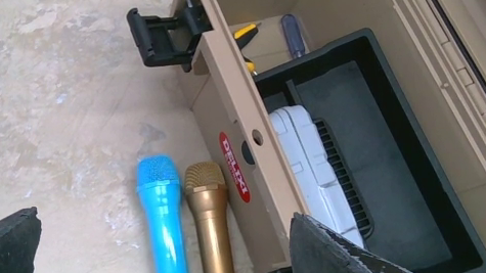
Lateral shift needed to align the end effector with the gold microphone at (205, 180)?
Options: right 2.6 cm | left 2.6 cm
right 2.6 cm

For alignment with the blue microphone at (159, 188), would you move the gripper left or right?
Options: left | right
left

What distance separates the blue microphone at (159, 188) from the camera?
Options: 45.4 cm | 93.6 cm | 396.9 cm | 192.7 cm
45.4 cm

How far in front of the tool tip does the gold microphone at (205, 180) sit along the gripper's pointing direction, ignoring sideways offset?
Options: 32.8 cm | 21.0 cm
21.0 cm

